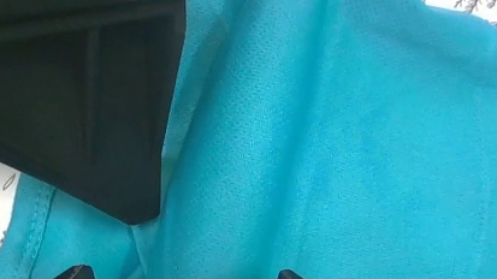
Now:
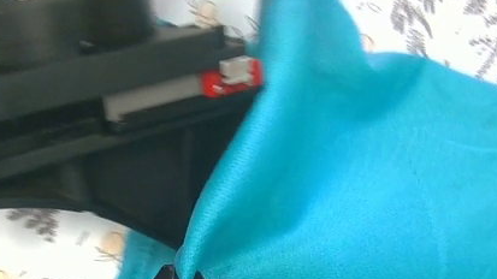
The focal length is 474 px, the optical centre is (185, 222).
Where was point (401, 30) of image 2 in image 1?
out of view
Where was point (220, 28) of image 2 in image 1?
moved
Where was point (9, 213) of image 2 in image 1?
out of view
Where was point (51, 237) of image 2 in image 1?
out of view
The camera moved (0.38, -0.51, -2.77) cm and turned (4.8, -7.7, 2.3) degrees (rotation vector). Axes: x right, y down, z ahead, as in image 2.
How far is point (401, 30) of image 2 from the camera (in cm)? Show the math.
In image 1: out of view, so can't triangulate
Depth ≈ 22.4 cm
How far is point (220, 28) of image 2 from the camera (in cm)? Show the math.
In image 1: it moved, so can't triangulate
Depth ≈ 13.5 cm
